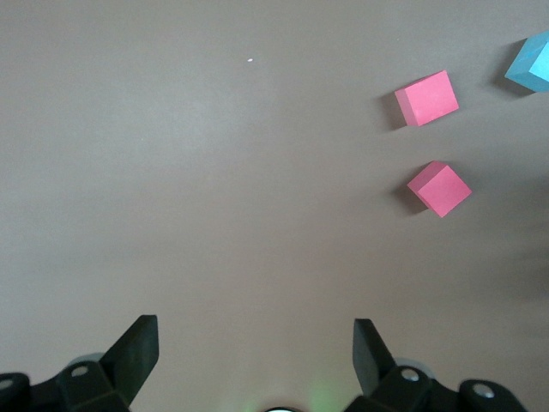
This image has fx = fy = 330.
> Which object, the spot at pixel (x=352, y=307) or the spot at pixel (x=40, y=395), has more distance to the camera? Reply in plain English.
Comparing the spot at pixel (x=40, y=395) and the spot at pixel (x=352, y=307), the more distant object is the spot at pixel (x=352, y=307).
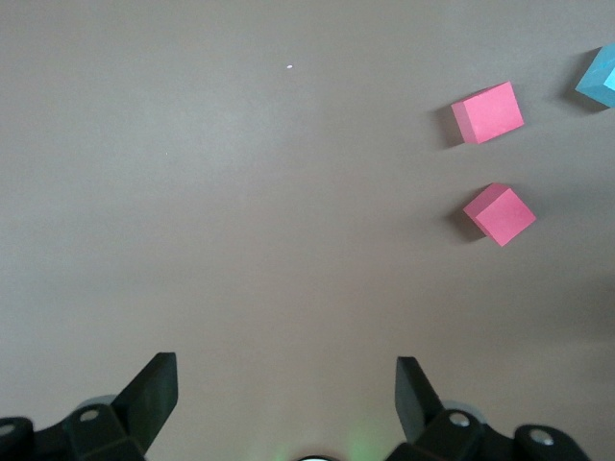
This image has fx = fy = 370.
> Which object, the spot at pixel (x=444, y=390) or the spot at pixel (x=474, y=220), has more distance to the camera? Reply in plain English.
Comparing the spot at pixel (x=474, y=220) and the spot at pixel (x=444, y=390), the more distant object is the spot at pixel (x=444, y=390).
